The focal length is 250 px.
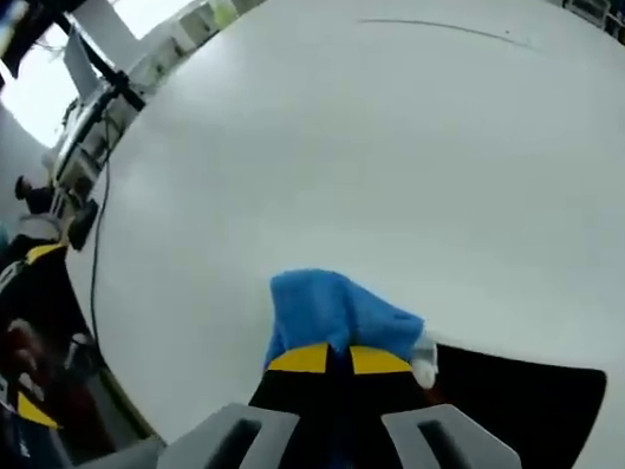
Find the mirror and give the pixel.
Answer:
(527, 410)

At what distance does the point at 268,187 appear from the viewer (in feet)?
0.631

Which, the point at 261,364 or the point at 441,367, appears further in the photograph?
the point at 261,364

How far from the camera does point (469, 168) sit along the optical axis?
0.145m

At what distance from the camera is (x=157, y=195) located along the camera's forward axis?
0.816 feet

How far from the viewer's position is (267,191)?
0.191 m

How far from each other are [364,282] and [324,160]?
0.098 m

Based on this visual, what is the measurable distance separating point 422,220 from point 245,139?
0.179 metres

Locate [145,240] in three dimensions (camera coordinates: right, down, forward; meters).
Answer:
(-0.181, 0.006, 0.228)

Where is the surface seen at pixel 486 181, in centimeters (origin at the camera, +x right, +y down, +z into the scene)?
(11.8, -3.7, 13.7)

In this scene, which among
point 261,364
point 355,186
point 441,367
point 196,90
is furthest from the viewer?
point 196,90

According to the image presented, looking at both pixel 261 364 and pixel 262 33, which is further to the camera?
pixel 262 33

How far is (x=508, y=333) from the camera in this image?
0.331 feet

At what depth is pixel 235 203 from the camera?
0.198 meters

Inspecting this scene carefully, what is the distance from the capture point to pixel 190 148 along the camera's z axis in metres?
0.260

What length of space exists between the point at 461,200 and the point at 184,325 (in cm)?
22.2

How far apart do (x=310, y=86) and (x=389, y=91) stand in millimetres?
85

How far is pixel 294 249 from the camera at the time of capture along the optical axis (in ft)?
0.539
